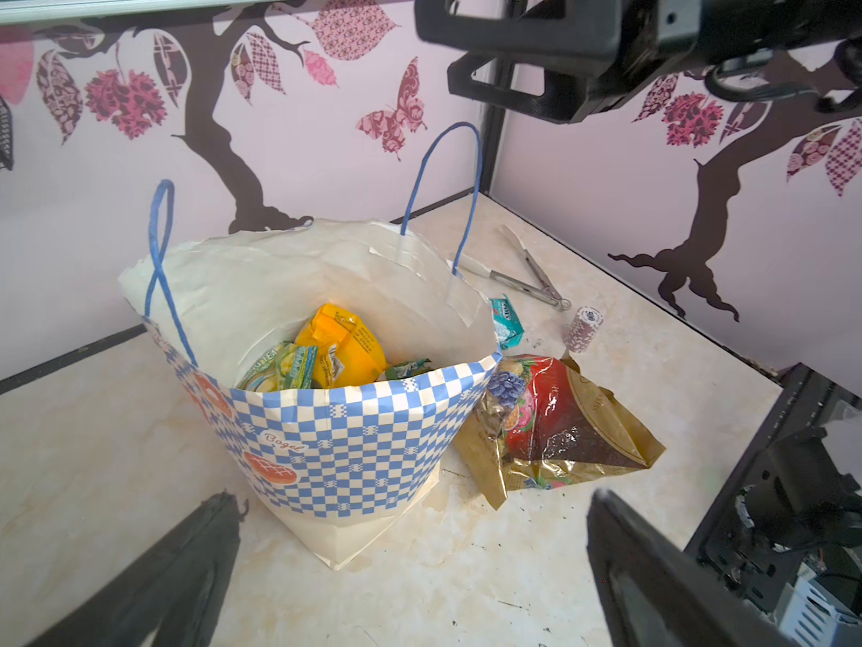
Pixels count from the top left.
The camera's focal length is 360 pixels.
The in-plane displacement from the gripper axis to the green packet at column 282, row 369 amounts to 16.3cm to the left and 19.1cm down.
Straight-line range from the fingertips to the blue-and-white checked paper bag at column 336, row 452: 18.7cm.
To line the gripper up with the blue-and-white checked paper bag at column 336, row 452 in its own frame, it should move 5.2cm to the left and 12.2cm down.
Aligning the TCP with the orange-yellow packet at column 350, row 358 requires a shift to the left.
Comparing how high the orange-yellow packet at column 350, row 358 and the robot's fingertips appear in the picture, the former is higher.
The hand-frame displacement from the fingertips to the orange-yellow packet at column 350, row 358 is 7.2cm to the left, 17.6cm down and 33.0cm forward.
